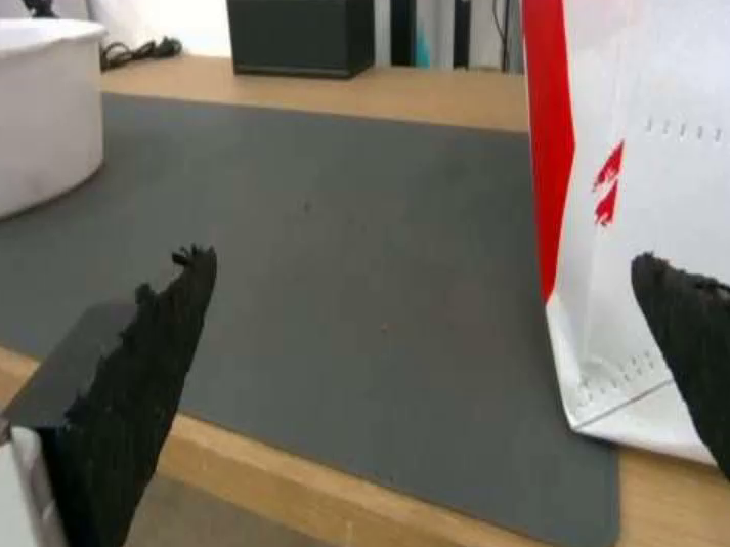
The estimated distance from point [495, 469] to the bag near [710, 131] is 126 mm.
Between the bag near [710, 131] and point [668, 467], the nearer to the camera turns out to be the bag near [710, 131].
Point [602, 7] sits 177 mm from the camera.
